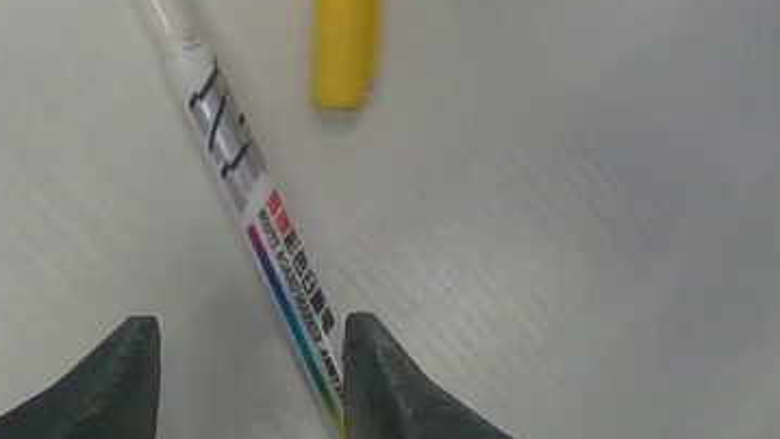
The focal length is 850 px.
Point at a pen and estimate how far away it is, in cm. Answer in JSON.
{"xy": [207, 101], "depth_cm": 16.3}
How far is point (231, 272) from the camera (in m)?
0.172
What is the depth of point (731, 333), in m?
0.193
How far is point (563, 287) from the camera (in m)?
0.185
